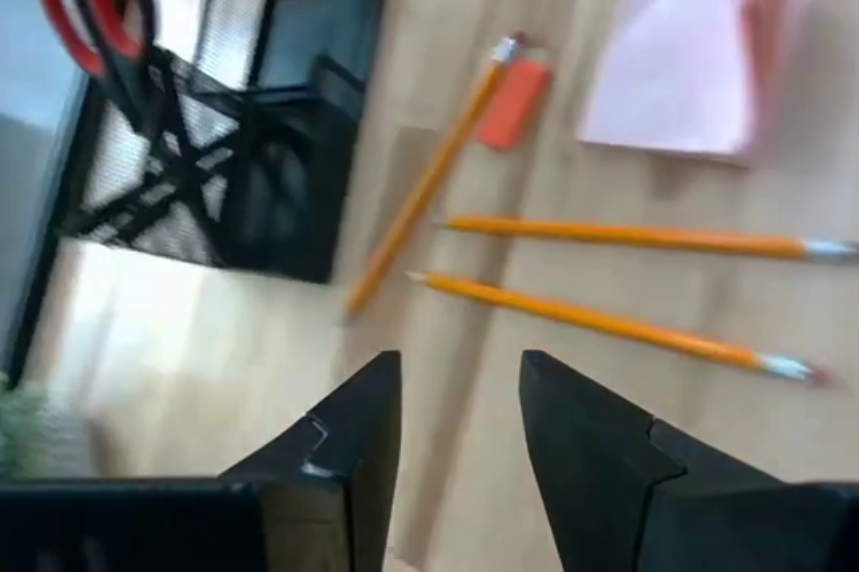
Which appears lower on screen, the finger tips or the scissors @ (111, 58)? the finger tips
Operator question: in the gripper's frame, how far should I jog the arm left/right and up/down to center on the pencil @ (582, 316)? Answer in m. right 0.062 m / down 0.037 m
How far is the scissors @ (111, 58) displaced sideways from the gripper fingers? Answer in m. left 0.164 m
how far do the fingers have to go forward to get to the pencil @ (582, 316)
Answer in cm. about 12.1 cm
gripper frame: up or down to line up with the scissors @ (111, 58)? up
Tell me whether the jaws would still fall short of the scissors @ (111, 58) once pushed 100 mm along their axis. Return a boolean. true
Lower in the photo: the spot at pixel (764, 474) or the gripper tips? the spot at pixel (764, 474)
